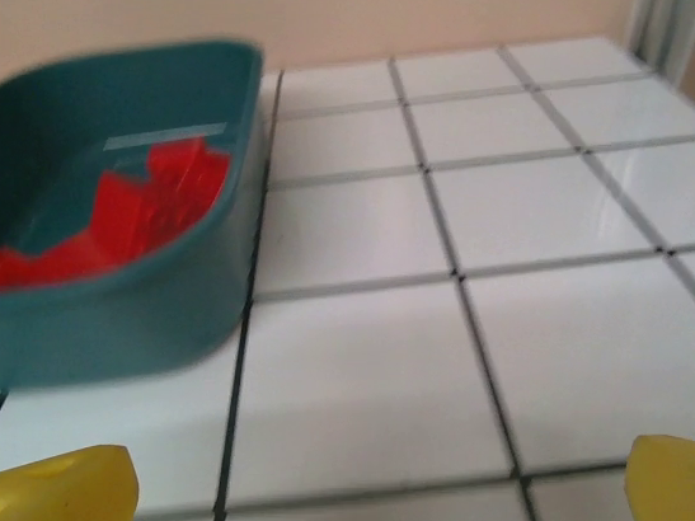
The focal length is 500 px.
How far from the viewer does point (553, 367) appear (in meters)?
0.191

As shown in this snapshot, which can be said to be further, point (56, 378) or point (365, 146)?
point (365, 146)

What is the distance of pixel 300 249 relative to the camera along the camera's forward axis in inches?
10.43

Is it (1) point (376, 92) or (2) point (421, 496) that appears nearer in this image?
(2) point (421, 496)

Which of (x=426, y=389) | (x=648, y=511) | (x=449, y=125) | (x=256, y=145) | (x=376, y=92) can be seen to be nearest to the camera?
(x=648, y=511)

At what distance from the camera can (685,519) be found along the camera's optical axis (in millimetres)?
73

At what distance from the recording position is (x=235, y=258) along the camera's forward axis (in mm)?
201

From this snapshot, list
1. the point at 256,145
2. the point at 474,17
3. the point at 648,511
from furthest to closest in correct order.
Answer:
1. the point at 474,17
2. the point at 256,145
3. the point at 648,511

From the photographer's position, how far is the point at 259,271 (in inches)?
10.04

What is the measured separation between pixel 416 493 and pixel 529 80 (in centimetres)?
34.6

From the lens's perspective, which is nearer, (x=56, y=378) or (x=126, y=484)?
(x=126, y=484)

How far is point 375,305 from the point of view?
0.228 m

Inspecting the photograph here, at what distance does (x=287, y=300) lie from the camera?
236mm

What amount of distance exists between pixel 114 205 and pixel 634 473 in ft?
0.769

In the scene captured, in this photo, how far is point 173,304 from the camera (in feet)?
0.584

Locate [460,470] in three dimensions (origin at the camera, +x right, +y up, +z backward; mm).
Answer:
(38, -71, -164)

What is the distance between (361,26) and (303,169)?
19.4 centimetres

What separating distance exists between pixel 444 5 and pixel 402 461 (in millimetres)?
401

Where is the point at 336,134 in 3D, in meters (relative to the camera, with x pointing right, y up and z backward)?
(-0.008, 0.089, -0.361)

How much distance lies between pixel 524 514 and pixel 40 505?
0.135 m

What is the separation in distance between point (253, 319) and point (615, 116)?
11.07 inches

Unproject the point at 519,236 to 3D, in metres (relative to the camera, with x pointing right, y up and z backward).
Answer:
(0.088, 0.012, -0.253)

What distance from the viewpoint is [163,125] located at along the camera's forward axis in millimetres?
362
